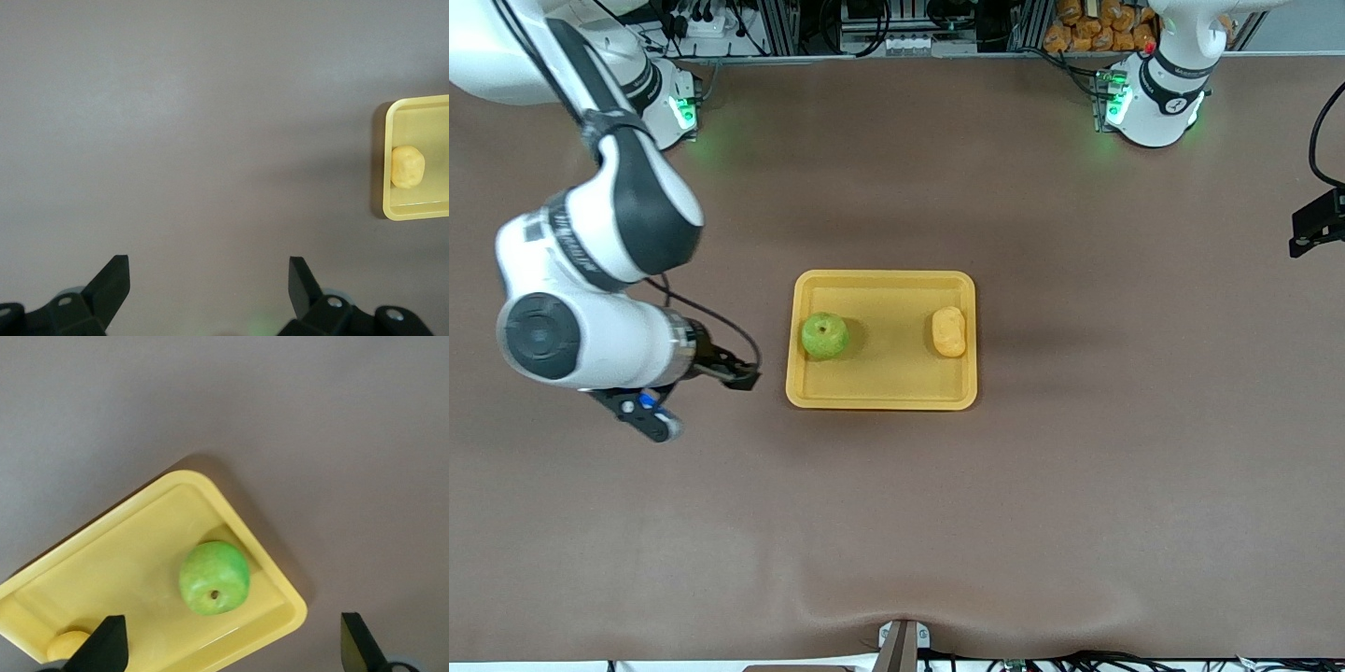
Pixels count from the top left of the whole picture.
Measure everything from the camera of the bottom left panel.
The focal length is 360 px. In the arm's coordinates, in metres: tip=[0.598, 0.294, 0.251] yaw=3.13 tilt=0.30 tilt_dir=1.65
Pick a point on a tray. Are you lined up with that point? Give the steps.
Tray: pixel (270, 571)
Where the gripper would land: (238, 449)
Error right in the image ≈ 0.035 m
Error up in the image ≈ -0.145 m
Image right, in the arm's axes = (cos(yaw), sin(yaw)) = (cos(3.13), sin(3.13)) = (-1.000, 0.012)
Image up, in the arm's axes = (-sin(yaw), cos(yaw)) = (-0.012, -1.000)
Move = error right × image right + error up × image up = 0.035 × (-1.000, 0.012) + (-0.145) × (-0.012, -1.000) = (-0.033, 0.145) m
Goal = tip + move = (0.598, 0.294) + (-0.033, 0.145) = (0.565, 0.439) m
Length of the move = √((-0.033)² + 0.145²) = 0.149 m
Lined up (within 0.02 m)? 0.149 ≥ 0.02, so no
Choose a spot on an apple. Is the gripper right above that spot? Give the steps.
Apple: pixel (214, 577)
Where the gripper would land: (238, 449)
Error right in the image ≈ -0.028 m
Error up in the image ≈ -0.121 m
Image right, in the arm's axes = (cos(yaw), sin(yaw)) = (cos(3.13), sin(3.13)) = (-1.000, 0.012)
Image up, in the arm's axes = (-sin(yaw), cos(yaw)) = (-0.012, -1.000)
Move = error right × image right + error up × image up = -0.028 × (-1.000, 0.012) + (-0.121) × (-0.012, -1.000) = (0.029, 0.121) m
Goal = tip + move = (0.598, 0.294) + (0.029, 0.121) = (0.627, 0.415) m
Length of the move = √(0.029² + 0.121²) = 0.124 m
Lined up (within 0.02 m)? 0.124 ≥ 0.02, so no
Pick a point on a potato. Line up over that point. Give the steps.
Potato: pixel (70, 644)
Where the gripper would land: (238, 449)
Error right in the image ≈ -0.223 m
Error up in the image ≈ -0.247 m
Image right, in the arm's axes = (cos(yaw), sin(yaw)) = (cos(3.13), sin(3.13)) = (-1.000, 0.012)
Image up, in the arm's axes = (-sin(yaw), cos(yaw)) = (-0.012, -1.000)
Move = error right × image right + error up × image up = -0.223 × (-1.000, 0.012) + (-0.247) × (-0.012, -1.000) = (0.226, 0.244) m
Goal = tip + move = (0.598, 0.294) + (0.226, 0.244) = (0.824, 0.538) m
Length of the move = √(0.226² + 0.244²) = 0.333 m
Already lined up (within 0.02 m)? 0.333 ≥ 0.02, so no
